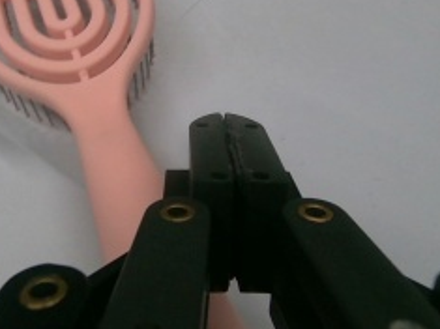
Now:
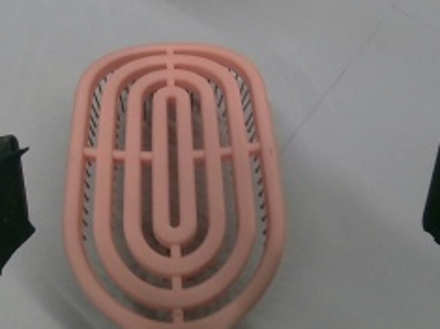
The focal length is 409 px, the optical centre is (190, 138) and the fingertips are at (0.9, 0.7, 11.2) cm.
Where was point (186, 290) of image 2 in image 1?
[85, 56]
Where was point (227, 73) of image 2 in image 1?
out of view
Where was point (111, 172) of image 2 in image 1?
[0, 2]
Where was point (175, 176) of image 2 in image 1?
out of view
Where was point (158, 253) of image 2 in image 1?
[55, 39]
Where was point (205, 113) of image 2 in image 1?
out of view
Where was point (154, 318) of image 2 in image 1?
[64, 82]
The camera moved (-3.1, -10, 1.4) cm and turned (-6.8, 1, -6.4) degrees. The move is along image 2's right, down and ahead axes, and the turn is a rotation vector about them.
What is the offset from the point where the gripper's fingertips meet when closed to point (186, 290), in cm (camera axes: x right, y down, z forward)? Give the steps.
Match in image 1: (85, 56)
Lens distortion: small
With the camera's turn undone = (85, 56) rotated by (6.8, -1, 6.4) degrees = (87, -9)
Parallax in y = -9 − 290 = -299 px
Pixels from centre = -9 − 138 = -147 px
Depth = (focal length × move down − pixels from centre × move ahead) ÷ parallax = (409 × (-10) − (-147) × 1.4) ÷ (-299) = (-4090 − (-205.8)) ÷ (-299) = -3884.2 ÷ (-299) = 13.0 cm
Right of the camera = (x − centre x) × depth ÷ focal length = (186 − 190) × 13.0 ÷ 409 = -0.1 cm
Down from the camera = (y − centre y) × depth ÷ focal length = (290 − 138) × 13.0 ÷ 409 = 4.8 cm
From the fingertips = (right, down, depth) − fingertips = (-0.1, 4.8, 13.0) − (0.9, 0.7, 11.2) = (-1.0, 4.1, 1.8) cm
If I closed now, would that point be between the fingertips? no
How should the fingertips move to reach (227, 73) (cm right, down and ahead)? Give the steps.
Match in image 1: out of view, so can't triangulate
Depth ≈ 16.3 cm
Right of the camera = (x − centre x) × depth ÷ focal length = (227 − 190) × 16.3 ÷ 409 = 1.5 cm
Down from the camera = (y − centre y) × depth ÷ focal length = (73 − 138) × 16.3 ÷ 409 = -2.6 cm
From the fingertips = (right, down, depth) − fingertips = (1.5, -2.6, 16.3) − (0.9, 0.7, 11.2) = (0.6, -3.3, 5.1) cm
If I closed now, would that point be between the fingertips? no
